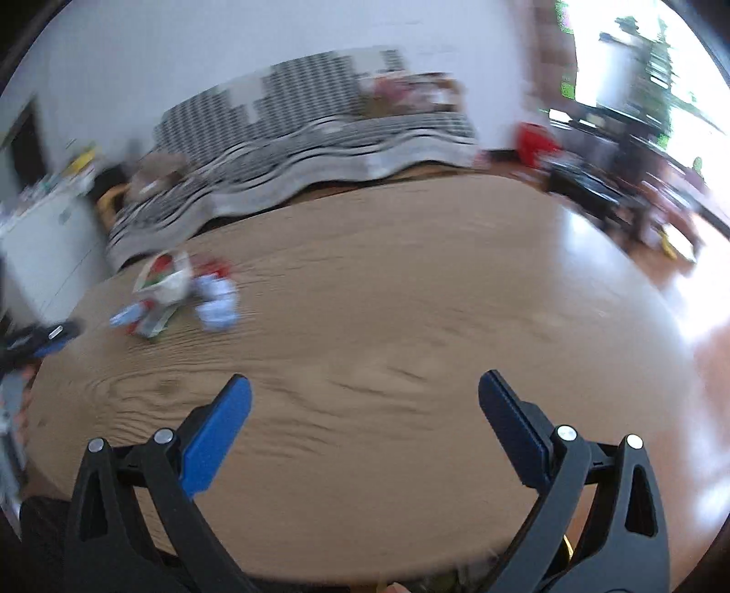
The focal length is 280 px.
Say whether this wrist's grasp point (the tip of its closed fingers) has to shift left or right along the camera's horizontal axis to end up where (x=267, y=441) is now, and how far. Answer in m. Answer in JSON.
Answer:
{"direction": "left", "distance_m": 0.077}

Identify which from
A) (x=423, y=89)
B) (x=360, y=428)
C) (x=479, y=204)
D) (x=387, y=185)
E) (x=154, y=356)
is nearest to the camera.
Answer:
(x=360, y=428)

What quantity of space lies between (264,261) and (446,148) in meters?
0.932

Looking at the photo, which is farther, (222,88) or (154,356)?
(222,88)

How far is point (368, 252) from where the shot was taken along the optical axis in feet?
1.127

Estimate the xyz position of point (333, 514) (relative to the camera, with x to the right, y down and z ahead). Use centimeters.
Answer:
(-2.1, 13.8, 13.9)

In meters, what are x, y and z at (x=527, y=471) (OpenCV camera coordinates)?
(0.049, 0.052, 0.062)

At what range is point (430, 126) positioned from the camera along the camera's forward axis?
3.029ft

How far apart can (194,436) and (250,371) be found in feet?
0.600

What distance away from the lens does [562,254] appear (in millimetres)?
279

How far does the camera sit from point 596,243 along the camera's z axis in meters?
0.284

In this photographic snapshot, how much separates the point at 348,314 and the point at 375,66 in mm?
1569

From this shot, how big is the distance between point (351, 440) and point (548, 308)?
21.3 cm

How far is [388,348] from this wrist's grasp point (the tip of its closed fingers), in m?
0.106

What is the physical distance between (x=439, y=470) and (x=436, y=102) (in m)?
1.390

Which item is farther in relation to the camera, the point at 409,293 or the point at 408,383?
the point at 409,293

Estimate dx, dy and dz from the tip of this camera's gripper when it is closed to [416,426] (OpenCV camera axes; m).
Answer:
(0.033, 0.052, 0.049)

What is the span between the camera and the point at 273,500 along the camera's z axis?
149mm

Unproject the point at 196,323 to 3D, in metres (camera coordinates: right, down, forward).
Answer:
(-0.212, 0.030, 0.303)

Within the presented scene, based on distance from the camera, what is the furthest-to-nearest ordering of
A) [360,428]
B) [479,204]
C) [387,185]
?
[387,185], [479,204], [360,428]

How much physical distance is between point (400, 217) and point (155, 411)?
1.321ft

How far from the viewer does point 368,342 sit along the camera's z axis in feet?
0.792

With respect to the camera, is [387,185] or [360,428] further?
[387,185]

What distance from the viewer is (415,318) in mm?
252

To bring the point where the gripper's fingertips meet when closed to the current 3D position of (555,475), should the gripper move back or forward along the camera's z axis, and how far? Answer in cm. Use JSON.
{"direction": "back", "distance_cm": 8.1}

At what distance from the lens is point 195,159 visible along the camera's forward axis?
118.0 centimetres

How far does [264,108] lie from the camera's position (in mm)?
1158
